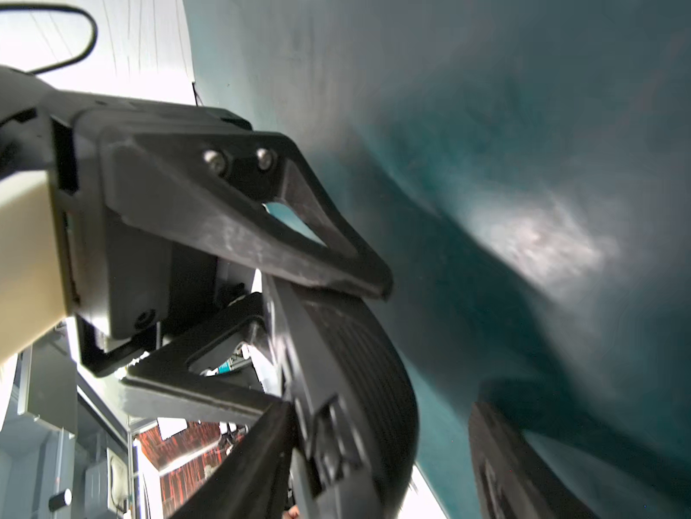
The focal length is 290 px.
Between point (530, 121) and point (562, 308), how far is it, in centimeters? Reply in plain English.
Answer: distance from point (562, 308) to point (530, 121) is roughly 4.2 cm
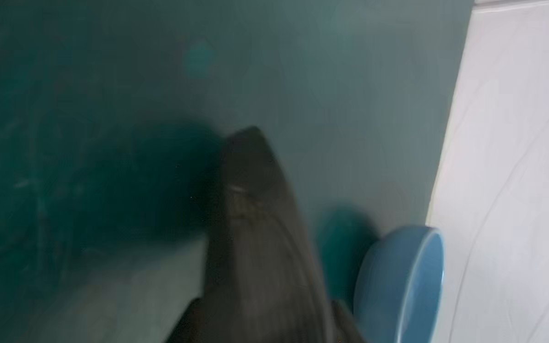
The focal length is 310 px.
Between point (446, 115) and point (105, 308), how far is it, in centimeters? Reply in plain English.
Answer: distance from point (105, 308) to point (446, 115) is roughly 49.6 cm
